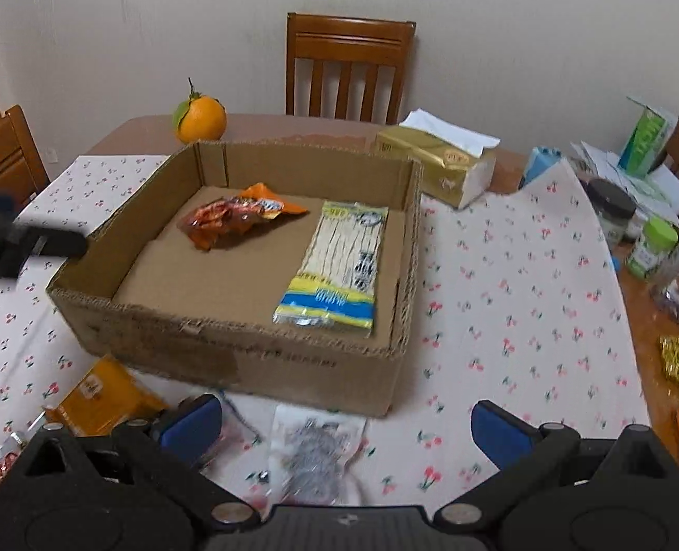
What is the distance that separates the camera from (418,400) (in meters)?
0.27

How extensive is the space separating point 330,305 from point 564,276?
274 millimetres

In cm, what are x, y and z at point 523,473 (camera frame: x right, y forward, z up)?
(3.7, 6.4, -3.9)

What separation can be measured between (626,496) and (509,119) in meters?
1.35

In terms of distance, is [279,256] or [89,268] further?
[279,256]

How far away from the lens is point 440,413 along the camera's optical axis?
259 millimetres

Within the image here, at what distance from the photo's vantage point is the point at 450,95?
3.759ft

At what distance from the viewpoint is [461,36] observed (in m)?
1.00

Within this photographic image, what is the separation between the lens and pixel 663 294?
351 mm

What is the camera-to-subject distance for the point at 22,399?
0.764 feet

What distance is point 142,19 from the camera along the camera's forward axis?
1.04 meters

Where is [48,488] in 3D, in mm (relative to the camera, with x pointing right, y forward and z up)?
(-54, 48, -37)

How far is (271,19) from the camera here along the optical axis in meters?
1.04

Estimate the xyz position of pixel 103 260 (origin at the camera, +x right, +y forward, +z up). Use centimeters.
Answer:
(-19.9, 28.4, 1.6)

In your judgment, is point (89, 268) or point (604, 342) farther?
point (604, 342)

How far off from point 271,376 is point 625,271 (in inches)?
17.61

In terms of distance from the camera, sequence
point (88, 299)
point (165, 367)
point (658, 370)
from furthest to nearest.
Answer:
1. point (658, 370)
2. point (165, 367)
3. point (88, 299)

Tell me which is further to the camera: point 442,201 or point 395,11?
point 395,11

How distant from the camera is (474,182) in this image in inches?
17.29

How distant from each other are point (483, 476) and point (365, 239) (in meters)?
0.22

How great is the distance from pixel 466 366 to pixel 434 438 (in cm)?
7.0

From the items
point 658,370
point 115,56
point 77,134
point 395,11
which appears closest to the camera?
point 658,370

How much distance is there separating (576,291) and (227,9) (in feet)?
4.20
